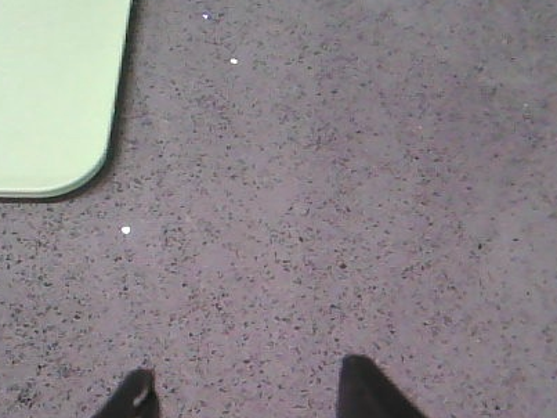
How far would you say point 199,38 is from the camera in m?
0.455

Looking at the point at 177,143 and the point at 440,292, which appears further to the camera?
the point at 177,143

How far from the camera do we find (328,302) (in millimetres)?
342

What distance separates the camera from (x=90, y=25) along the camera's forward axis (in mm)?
456

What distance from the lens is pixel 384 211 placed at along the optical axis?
0.376 meters

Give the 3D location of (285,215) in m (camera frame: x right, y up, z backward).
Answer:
(0.004, -0.003, -0.372)

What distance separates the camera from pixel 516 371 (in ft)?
1.064

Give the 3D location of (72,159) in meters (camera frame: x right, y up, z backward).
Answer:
(-0.118, 0.028, -0.384)

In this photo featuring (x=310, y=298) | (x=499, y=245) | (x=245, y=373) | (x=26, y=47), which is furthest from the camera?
(x=26, y=47)

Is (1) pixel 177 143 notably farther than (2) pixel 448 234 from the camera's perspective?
Yes

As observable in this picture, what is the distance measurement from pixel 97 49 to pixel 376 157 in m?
0.195

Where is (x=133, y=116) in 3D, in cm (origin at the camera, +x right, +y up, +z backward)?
(-8.8, 5.6, -41.1)

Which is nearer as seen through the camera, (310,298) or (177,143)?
(310,298)

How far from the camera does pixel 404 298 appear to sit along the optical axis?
0.345 metres

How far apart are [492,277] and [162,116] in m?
0.210

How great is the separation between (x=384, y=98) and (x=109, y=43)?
0.596 feet

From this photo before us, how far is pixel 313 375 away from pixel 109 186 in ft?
0.513

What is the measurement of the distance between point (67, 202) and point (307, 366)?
16.1 cm

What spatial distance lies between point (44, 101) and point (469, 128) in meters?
0.257

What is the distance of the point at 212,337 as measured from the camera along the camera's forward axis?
1.077ft

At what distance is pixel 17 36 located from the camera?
0.448m

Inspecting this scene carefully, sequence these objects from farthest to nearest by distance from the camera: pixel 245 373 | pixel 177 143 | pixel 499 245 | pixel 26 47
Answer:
pixel 26 47
pixel 177 143
pixel 499 245
pixel 245 373

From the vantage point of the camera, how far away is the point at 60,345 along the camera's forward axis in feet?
1.059
